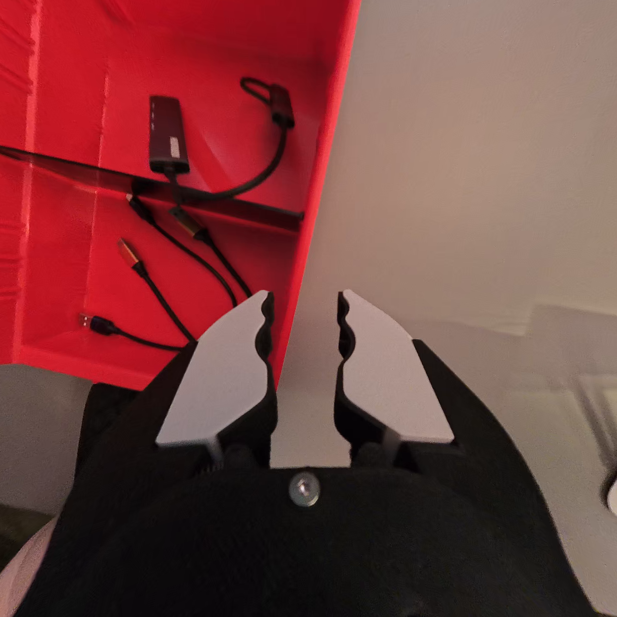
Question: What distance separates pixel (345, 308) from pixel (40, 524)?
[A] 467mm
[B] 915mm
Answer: A

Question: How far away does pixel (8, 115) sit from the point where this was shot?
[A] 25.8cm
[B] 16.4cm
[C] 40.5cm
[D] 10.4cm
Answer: B

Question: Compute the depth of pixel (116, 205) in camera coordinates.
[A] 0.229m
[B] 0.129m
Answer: A

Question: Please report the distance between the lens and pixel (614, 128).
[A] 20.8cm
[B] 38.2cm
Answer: A

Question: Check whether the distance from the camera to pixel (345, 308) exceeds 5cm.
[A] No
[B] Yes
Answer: B

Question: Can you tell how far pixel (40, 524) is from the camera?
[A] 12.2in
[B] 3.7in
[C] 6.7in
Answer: A

